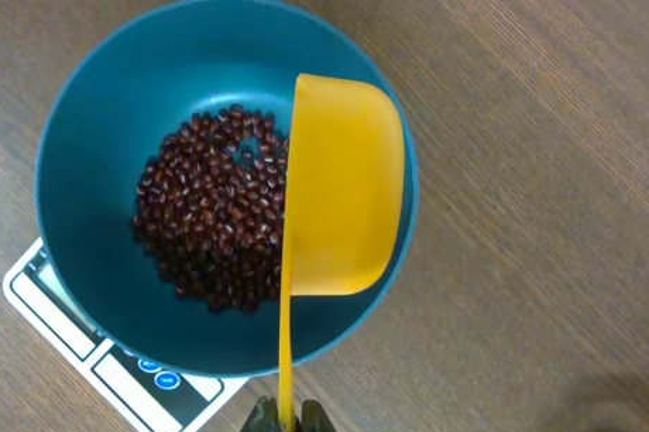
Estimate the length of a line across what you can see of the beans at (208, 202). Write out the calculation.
Physical size ≈ 10.8 cm
Edge pixels: (202, 303), (214, 113)
Size in the image = √((214 − 202)² + (303 − 113)²) = 190 px
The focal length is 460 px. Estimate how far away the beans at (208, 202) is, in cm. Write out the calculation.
Depth = focal length × physical size / size in the image = 460 × 10.8 / 190 = 26.1 cm
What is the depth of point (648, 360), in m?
0.30
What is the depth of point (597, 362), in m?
0.30
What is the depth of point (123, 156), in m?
0.24
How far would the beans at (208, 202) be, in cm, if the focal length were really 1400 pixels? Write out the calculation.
Depth = focal length × physical size / size in the image = 1400 × 10.8 / 190 = 79.6 cm
